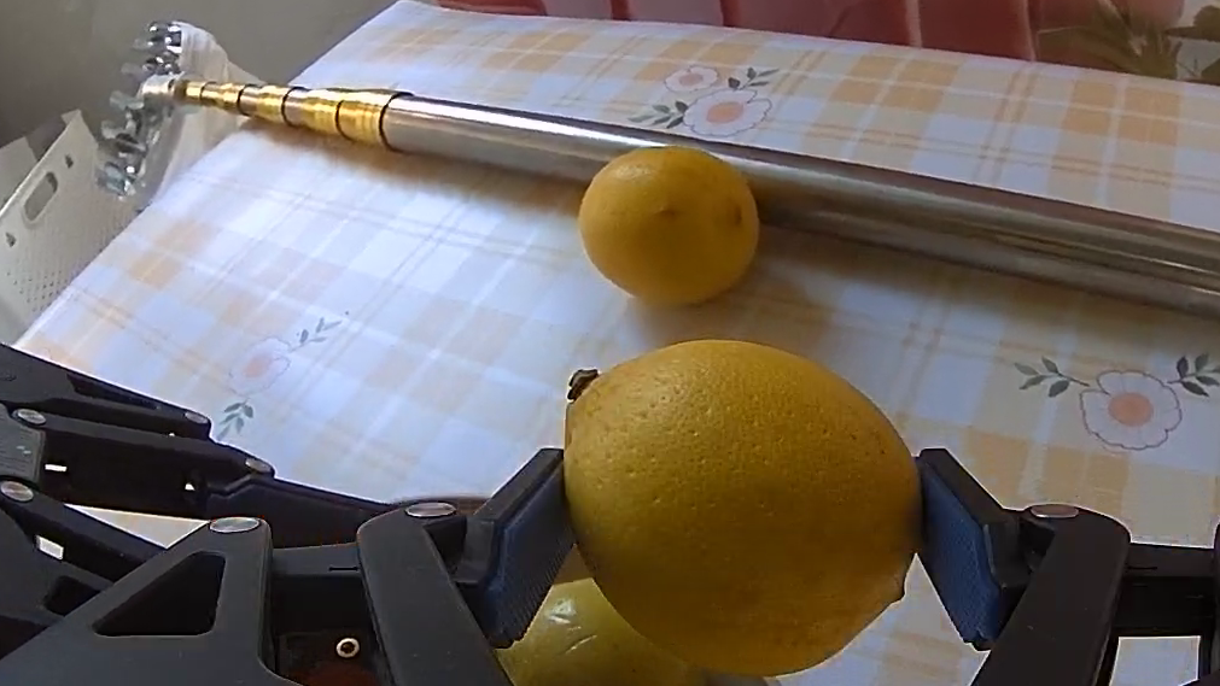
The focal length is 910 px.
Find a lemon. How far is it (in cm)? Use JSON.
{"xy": [736, 500], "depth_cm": 11.4}
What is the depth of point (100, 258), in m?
0.422
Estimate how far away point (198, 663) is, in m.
0.057
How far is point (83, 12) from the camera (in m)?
1.070
